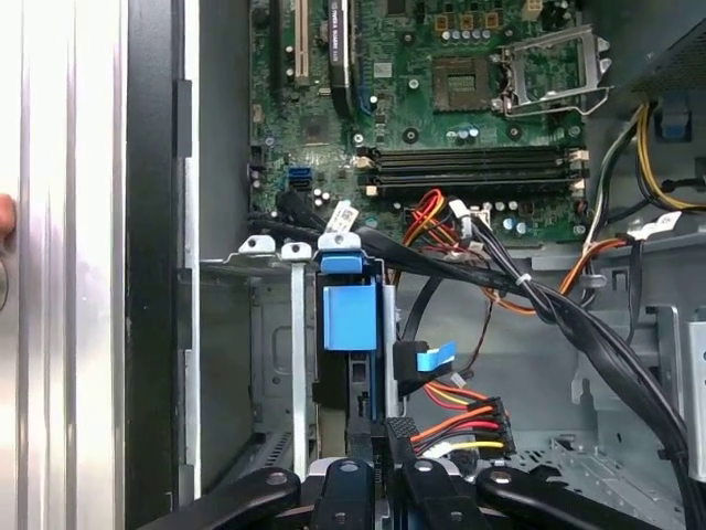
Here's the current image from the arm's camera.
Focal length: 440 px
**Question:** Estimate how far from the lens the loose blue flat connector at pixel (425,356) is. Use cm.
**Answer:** 15.3 cm

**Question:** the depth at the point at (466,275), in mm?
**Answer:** 264 mm

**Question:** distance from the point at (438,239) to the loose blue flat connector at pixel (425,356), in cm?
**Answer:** 13.0 cm

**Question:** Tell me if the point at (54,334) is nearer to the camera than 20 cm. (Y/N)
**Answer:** N

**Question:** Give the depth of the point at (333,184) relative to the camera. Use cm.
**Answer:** 32.3 cm

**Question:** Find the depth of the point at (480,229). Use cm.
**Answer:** 27.7 cm

